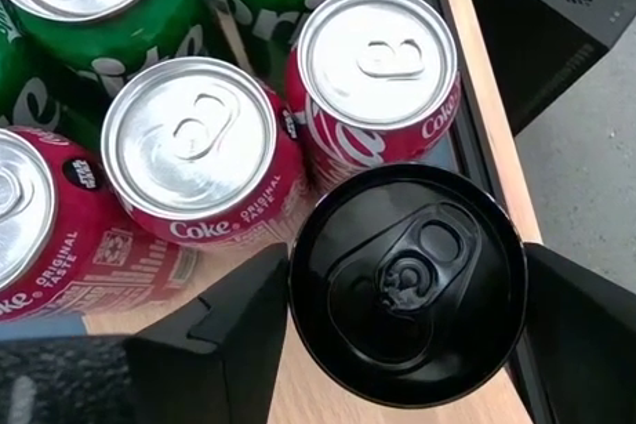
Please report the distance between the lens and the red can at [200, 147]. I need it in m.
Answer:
0.136 m
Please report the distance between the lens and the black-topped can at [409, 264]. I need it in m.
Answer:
0.098 m
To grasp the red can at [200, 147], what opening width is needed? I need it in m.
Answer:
0.057 m
